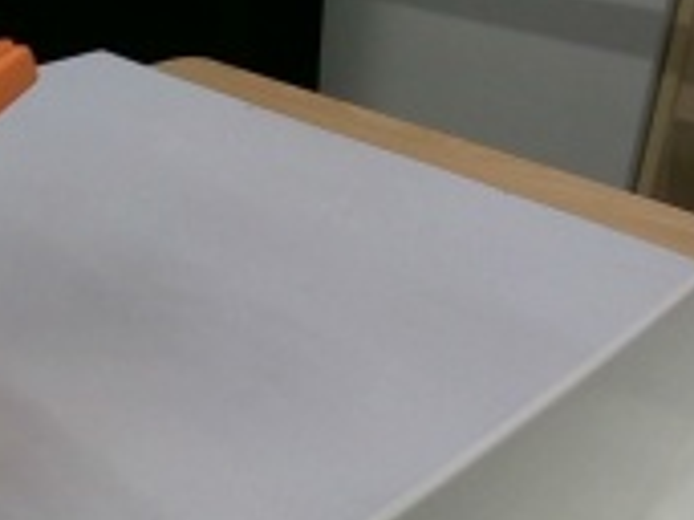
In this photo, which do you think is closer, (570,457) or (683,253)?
(570,457)

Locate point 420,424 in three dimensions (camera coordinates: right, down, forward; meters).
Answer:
(0.026, 0.061, 0.326)

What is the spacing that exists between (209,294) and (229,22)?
47.38 inches

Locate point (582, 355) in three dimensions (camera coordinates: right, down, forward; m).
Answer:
(0.095, 0.039, 0.371)

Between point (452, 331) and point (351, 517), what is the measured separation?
123mm

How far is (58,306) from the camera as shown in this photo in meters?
0.386

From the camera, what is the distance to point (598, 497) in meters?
0.238

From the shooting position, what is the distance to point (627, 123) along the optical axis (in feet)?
5.104

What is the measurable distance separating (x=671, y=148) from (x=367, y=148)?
1.100 m

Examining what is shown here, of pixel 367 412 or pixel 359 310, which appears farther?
pixel 359 310

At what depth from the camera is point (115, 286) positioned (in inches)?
15.86

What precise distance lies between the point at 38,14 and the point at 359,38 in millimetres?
750

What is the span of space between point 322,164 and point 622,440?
33.5 cm

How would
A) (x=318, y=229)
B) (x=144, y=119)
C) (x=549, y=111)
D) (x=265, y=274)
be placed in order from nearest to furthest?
(x=265, y=274), (x=318, y=229), (x=144, y=119), (x=549, y=111)

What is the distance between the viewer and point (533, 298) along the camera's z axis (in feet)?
1.342

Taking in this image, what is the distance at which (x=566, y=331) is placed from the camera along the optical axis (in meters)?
0.387

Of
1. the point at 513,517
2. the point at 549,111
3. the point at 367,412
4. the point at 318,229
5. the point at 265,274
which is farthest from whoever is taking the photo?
the point at 549,111

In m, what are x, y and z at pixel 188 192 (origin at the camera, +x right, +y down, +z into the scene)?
(-0.090, -0.038, 0.497)

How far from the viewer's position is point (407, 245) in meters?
0.450

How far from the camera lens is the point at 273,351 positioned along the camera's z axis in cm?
36.2

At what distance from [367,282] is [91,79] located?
1.203ft

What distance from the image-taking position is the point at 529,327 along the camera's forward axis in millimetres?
388

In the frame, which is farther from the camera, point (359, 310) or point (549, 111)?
point (549, 111)
